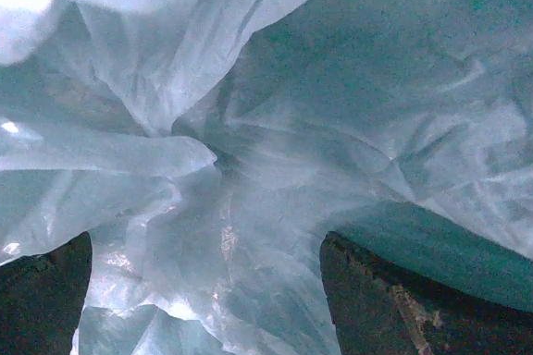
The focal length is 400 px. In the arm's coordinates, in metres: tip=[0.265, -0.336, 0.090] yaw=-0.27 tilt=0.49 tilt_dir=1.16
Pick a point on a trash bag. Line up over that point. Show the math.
Trash bag: pixel (456, 175)
Where the gripper would land: (204, 238)
Error right in the picture ≈ 0.062 m
Error up in the picture ≈ 0.038 m
Picture right, in the arm's axes = (cos(yaw), sin(yaw)) = (cos(-0.27), sin(-0.27)) = (0.964, -0.267)
Picture up, in the arm's axes = (-sin(yaw), cos(yaw)) = (0.267, 0.964)
Move = error right × picture right + error up × picture up = 0.062 × (0.964, -0.267) + 0.038 × (0.267, 0.964) = (0.070, 0.020) m
Target = tip + move = (0.265, -0.336) + (0.070, 0.020) = (0.335, -0.316) m
Distance to move = √(0.070² + 0.020²) = 0.073 m
Lined up before moving (within 0.02 m)? 0.073 ≥ 0.02, so no
